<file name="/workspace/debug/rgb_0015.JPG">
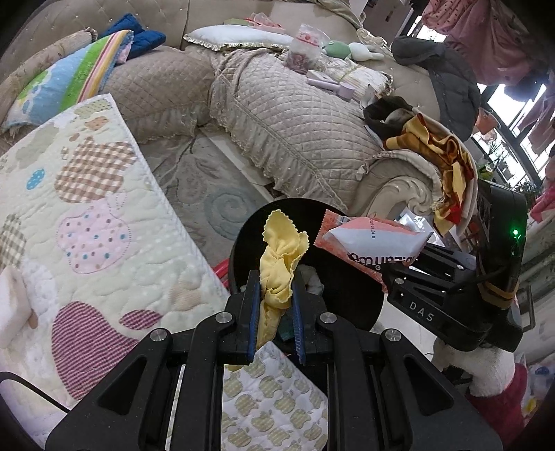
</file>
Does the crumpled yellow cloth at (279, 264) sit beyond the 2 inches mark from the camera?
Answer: yes
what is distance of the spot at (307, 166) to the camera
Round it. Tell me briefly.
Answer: Approximately 27 inches.
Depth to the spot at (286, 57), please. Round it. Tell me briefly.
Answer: Roughly 34 inches.
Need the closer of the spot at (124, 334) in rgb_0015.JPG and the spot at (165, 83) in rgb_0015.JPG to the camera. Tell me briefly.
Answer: the spot at (124, 334) in rgb_0015.JPG
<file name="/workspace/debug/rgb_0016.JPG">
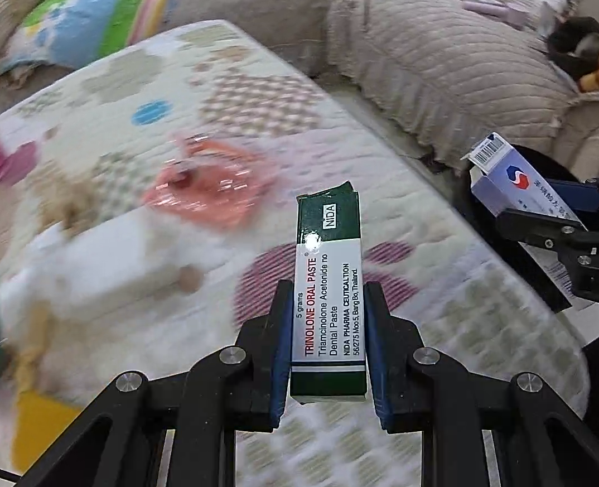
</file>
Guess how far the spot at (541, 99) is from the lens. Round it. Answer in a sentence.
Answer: The spot at (541, 99) sits about 22 inches away.
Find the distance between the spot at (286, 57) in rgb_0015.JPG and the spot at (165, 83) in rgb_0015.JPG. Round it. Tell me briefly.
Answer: Around 24 inches, point to point.
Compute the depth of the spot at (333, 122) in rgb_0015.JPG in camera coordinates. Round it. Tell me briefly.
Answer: Roughly 25 inches.
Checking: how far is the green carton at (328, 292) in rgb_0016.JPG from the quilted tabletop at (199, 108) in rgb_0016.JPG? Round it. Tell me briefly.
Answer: Somewhere around 11 inches.
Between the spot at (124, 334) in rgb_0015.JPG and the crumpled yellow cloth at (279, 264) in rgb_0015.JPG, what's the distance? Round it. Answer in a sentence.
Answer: It comes to 6 inches.
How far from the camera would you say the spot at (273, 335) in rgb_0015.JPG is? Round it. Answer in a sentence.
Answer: The depth is 4 inches.
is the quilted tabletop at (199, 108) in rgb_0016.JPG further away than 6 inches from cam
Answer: yes
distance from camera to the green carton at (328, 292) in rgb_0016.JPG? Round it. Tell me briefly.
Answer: 4 inches or so.
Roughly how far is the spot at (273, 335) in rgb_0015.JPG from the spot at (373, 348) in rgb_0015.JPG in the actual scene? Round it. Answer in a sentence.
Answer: It's about 2 inches.
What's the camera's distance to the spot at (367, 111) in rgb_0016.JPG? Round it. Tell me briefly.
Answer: 42 inches or so.
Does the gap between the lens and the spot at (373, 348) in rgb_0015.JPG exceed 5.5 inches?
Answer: no
